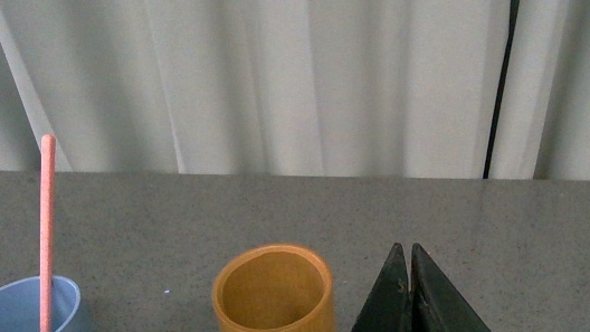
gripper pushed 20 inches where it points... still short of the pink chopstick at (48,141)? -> no
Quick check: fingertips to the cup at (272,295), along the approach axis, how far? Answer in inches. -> 6.4 inches more.
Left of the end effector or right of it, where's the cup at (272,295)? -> From what I can see, left.
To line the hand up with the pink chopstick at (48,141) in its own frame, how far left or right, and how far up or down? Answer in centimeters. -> The gripper should go 22.8 centimeters left and 7.8 centimeters down.
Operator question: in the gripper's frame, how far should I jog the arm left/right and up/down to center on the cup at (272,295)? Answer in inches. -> To line the gripper up with the cup at (272,295) in its own frame, it should move 2.9 inches left and 7.5 inches down.
